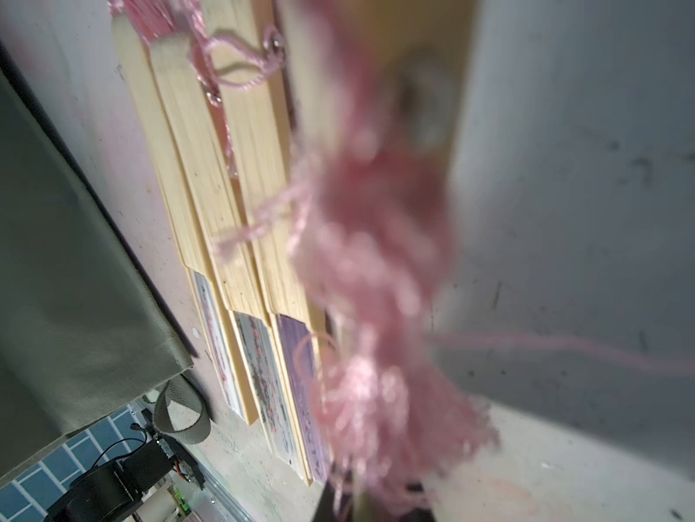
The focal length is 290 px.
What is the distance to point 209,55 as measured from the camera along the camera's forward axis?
0.312 feet

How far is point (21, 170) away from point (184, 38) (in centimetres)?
22.6

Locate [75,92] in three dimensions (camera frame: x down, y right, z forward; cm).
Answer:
(-9.8, -16.9, 19.6)

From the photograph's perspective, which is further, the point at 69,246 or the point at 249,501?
the point at 249,501

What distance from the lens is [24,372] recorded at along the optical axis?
0.232 m

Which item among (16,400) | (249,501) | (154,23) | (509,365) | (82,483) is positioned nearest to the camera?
(509,365)

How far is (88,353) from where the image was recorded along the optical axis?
24.3cm

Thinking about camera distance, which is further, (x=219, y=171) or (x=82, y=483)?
(x=82, y=483)

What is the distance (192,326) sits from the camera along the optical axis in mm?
239

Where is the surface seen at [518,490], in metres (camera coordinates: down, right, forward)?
(0.069, 0.055, 0.089)

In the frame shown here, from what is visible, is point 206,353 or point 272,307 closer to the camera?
point 272,307

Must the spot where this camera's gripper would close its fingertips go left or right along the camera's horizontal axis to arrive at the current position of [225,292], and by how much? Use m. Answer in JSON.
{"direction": "left", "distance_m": 0.067}

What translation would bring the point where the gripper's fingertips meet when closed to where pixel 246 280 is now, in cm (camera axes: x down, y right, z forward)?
(-4.5, -5.0, 3.9)

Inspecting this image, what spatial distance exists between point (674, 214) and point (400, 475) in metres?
0.076

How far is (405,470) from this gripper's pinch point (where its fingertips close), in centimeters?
2.0

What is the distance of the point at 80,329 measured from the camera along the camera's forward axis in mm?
241

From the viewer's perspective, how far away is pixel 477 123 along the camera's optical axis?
60 millimetres

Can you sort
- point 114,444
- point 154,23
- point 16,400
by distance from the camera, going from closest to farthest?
point 154,23, point 16,400, point 114,444

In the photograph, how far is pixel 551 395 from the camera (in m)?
0.071

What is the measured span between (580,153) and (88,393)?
0.336m

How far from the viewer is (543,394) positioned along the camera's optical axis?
72mm

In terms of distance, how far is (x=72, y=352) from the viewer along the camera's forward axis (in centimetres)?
24.0

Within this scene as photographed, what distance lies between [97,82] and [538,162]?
0.728 feet

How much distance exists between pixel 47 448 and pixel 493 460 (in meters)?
0.331

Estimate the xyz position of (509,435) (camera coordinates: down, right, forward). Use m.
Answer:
(0.049, 0.049, 0.084)

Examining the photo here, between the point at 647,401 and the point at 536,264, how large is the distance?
36 mm

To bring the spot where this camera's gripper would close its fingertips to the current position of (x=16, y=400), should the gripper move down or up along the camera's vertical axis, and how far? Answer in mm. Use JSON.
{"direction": "down", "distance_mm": 44}
